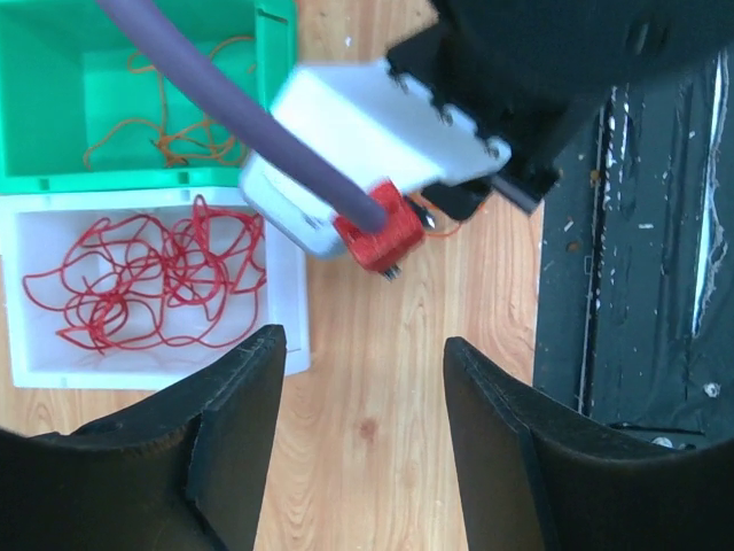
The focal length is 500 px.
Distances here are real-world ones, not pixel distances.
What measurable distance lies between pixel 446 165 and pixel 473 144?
30 millimetres

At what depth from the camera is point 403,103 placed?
15.5 centimetres

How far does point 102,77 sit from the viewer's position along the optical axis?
0.363 m

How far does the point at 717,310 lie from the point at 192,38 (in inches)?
15.94

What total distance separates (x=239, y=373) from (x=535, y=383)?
12.10 inches

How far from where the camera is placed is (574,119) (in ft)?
0.597

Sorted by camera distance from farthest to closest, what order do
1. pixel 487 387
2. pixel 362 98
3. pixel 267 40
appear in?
pixel 267 40 → pixel 362 98 → pixel 487 387

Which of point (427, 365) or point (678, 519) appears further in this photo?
point (427, 365)

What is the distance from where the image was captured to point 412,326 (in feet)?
1.162

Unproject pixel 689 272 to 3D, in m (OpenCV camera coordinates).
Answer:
(0.215, -0.002, 0.327)

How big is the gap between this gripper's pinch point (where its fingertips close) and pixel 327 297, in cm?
21.3

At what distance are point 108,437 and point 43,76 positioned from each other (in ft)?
1.148

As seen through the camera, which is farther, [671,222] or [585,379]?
[585,379]

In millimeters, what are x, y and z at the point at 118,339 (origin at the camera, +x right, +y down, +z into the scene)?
(-190, 49, 375)

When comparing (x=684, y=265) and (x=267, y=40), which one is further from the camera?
(x=684, y=265)

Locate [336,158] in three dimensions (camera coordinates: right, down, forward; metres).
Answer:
(-0.008, -0.031, 0.134)

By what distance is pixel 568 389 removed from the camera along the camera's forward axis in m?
0.363

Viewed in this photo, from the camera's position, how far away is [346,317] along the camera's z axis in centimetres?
35.9

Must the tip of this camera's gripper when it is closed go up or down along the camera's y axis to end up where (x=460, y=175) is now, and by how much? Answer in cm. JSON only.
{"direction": "up", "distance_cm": 4.9}

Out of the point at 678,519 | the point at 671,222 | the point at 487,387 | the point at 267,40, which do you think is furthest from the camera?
the point at 671,222

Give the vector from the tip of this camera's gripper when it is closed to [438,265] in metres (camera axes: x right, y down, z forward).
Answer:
(0.051, -0.027, 0.199)

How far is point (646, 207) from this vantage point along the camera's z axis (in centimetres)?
32.8

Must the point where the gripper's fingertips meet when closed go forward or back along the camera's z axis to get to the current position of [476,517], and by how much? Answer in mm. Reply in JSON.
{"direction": "back", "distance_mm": 50}

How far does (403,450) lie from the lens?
1.192 feet

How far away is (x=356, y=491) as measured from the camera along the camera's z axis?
0.371 metres

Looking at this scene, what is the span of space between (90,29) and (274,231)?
19.1 cm

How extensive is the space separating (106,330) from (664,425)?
407 millimetres
